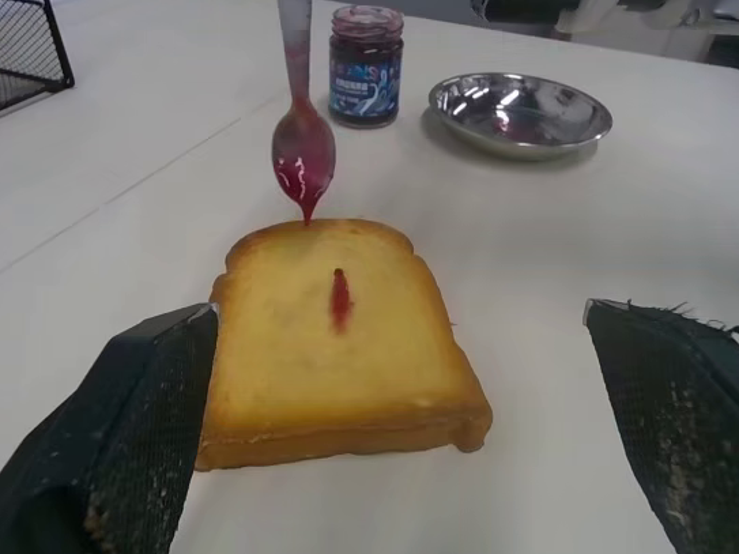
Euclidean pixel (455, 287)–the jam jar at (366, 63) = 7.8 in
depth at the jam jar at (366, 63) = 15.3 in
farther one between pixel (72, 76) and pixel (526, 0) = pixel (72, 76)
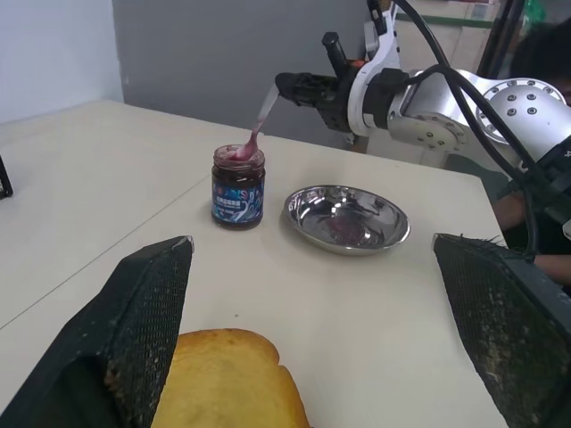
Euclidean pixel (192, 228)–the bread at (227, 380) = 8.1 in
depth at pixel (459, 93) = 9.6 in
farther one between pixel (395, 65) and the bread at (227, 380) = pixel (395, 65)
